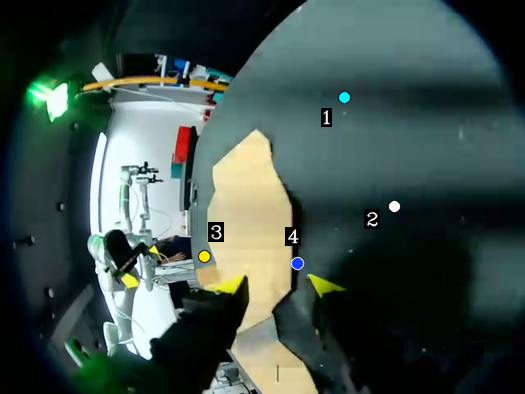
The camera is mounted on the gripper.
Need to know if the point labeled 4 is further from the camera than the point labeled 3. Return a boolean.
False

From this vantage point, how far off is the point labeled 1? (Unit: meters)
0.083 m

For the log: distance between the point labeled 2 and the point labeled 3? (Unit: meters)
0.475 m

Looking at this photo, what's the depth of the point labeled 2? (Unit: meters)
0.065 m

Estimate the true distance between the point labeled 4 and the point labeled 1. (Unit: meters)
0.119 m

